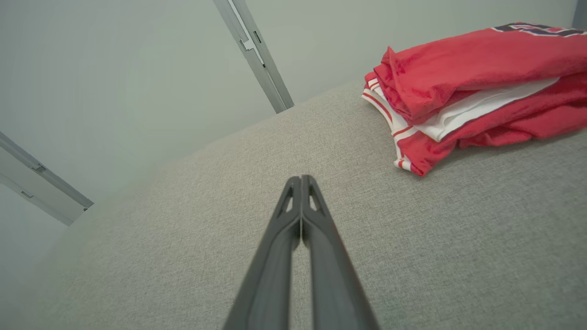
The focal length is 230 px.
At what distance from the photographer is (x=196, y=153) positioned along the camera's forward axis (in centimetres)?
51.6

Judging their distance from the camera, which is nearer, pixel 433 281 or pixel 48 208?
pixel 433 281

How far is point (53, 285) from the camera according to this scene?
359 mm

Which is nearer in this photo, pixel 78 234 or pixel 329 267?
pixel 329 267

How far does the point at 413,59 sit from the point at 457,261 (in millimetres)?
210

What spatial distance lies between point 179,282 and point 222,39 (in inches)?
26.28

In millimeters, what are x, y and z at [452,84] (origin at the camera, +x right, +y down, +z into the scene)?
(129, -64, 180)

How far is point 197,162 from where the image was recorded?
45.6cm

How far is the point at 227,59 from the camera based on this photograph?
70.8cm

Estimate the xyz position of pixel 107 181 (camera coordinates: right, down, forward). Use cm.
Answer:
(-80.1, 7.8, 95.7)

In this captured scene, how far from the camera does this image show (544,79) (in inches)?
6.81

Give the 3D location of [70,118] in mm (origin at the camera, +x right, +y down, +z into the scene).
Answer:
(-796, -163, 780)

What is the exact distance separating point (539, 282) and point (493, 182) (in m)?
0.077

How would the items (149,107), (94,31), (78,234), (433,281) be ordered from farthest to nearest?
(149,107), (94,31), (78,234), (433,281)

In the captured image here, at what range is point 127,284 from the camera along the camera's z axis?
0.908 ft

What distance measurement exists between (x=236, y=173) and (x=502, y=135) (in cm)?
31.3

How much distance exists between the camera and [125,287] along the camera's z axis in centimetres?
27.4

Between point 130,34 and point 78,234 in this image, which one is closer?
point 78,234

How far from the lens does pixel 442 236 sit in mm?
171

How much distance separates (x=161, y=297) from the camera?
24.0 centimetres

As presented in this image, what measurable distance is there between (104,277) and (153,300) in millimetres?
129

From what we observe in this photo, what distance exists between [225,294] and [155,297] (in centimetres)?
9.7

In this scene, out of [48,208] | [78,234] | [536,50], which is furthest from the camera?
[48,208]
